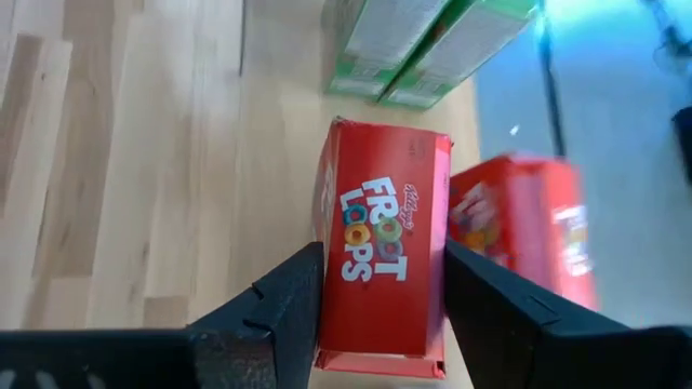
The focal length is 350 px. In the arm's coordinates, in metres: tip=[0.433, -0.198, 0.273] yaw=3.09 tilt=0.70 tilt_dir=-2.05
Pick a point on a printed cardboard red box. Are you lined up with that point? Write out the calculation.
Printed cardboard red box: at (385, 265)
Where the gripper would land if lowered straight down: (386, 254)
Offset right in the image ≈ -0.007 m
Offset up in the image ≈ -0.004 m
Image right, in the arm's axes = (cos(yaw), sin(yaw)) = (cos(3.09), sin(3.09)) = (-0.999, 0.052)
Image up, in the arm's axes = (-sin(yaw), cos(yaw)) = (-0.052, -0.999)
Move = offset right × image right + offset up × image up = -0.007 × (-0.999, 0.052) + (-0.004) × (-0.052, -0.999) = (0.007, 0.004) m
Goal = tip + move = (0.433, -0.198) + (0.007, 0.004) = (0.440, -0.194) m
Length of the move = √(0.007² + 0.004²) = 0.008 m
Lined up (within 0.02 m)? 0.008 < 0.02, so yes
